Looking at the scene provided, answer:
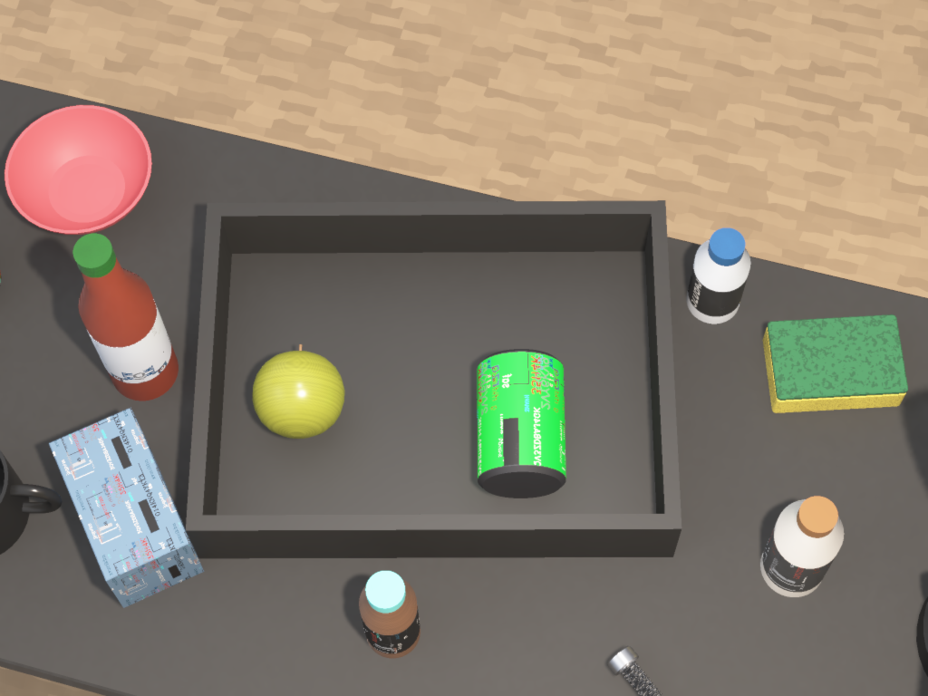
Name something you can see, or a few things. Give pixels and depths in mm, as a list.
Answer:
- can (521, 424): 1509 mm
- box (126, 507): 1483 mm

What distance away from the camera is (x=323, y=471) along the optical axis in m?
1.574

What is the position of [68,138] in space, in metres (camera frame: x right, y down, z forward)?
(-0.366, -0.194, 1.695)

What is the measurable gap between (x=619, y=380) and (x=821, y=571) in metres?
0.253

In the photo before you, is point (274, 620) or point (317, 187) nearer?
point (274, 620)

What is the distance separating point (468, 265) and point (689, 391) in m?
0.229

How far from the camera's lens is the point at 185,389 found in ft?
5.282

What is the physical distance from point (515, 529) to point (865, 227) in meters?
1.053

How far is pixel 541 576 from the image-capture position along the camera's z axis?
5.039 ft

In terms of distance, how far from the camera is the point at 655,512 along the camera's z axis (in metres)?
1.554

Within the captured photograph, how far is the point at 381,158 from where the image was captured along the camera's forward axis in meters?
2.415

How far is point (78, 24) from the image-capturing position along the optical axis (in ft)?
8.226

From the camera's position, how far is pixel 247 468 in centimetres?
157.6

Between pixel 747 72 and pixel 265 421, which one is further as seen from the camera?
pixel 747 72

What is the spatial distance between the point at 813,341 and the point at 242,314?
0.503 metres

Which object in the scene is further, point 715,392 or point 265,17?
point 265,17

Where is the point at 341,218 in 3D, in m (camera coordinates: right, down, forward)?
(-0.107, -0.113, 1.599)

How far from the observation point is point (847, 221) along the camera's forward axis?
236.7 cm
